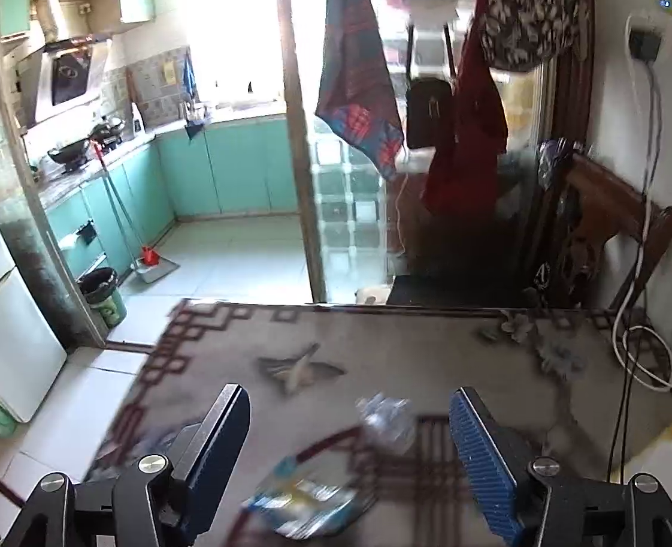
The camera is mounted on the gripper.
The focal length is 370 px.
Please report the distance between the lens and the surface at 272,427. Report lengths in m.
approximately 0.431 m
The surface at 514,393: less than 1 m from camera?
yes
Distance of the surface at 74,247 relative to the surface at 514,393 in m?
approximately 2.115 m
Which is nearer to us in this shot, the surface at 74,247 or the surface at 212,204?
the surface at 74,247
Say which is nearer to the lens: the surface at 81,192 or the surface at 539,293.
the surface at 539,293
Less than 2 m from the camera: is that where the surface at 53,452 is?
yes
